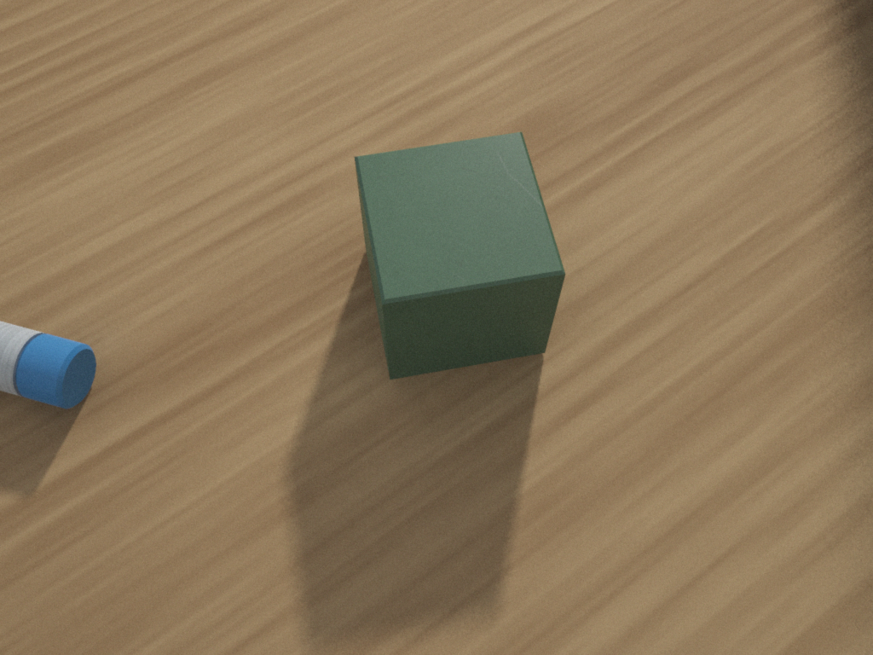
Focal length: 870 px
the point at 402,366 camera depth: 8.5 inches
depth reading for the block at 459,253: 7.5 inches
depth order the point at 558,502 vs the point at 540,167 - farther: The point at 540,167
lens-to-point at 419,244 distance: 7.6 inches
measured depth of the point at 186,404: 8.6 inches
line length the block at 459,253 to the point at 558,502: 2.5 inches
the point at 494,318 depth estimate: 8.0 inches
